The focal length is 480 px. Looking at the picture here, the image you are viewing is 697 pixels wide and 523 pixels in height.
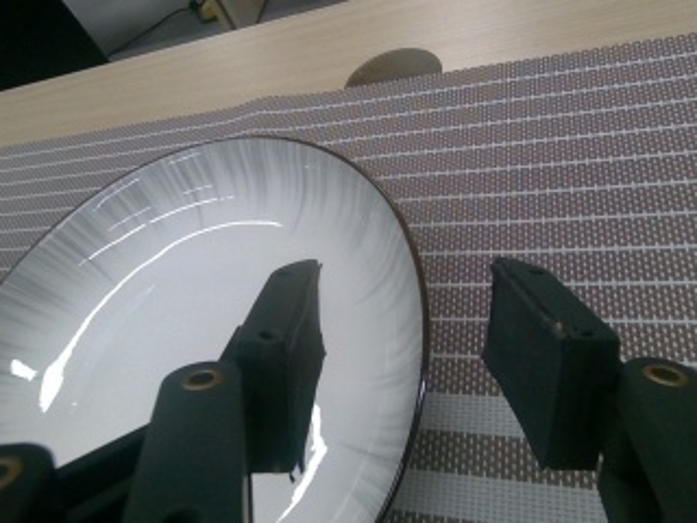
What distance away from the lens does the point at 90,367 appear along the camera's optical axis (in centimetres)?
19.8

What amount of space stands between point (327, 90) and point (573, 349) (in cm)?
21.4

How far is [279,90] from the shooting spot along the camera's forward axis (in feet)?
0.874

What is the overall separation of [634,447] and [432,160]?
0.510 ft

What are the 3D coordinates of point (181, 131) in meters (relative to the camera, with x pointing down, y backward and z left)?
(-0.075, -0.276, 0.096)

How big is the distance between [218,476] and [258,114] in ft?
0.770

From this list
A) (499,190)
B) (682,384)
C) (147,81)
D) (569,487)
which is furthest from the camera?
(147,81)

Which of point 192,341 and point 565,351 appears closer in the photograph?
point 565,351

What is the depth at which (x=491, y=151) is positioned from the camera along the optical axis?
19.3 centimetres

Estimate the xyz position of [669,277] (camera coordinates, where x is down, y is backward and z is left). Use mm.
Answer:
(5, -143, -100)

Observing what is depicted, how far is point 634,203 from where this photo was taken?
0.525 feet

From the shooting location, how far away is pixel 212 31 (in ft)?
6.108

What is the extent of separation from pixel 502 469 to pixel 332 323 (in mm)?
71

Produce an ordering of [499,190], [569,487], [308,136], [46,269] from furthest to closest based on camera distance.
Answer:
[308,136]
[46,269]
[499,190]
[569,487]

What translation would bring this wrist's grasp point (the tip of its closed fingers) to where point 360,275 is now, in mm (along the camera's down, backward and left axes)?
(-2, -54, 8)

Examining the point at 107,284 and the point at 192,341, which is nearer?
the point at 192,341

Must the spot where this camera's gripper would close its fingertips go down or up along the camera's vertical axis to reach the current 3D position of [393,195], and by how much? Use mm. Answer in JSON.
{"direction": "up", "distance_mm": 34}

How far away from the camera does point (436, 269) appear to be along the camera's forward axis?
0.173 metres

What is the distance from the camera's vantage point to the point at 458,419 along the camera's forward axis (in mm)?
143

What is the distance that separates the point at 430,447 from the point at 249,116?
0.648 feet

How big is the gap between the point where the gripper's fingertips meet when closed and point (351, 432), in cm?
6.0

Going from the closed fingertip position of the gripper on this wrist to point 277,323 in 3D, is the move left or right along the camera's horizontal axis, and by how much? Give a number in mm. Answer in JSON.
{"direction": "left", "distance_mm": 24}

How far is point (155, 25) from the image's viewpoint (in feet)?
6.660

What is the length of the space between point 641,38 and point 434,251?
13.3 centimetres

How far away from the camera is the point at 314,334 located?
0.307 feet

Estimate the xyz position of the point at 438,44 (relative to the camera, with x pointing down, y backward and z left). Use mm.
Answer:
(-111, -241, -47)
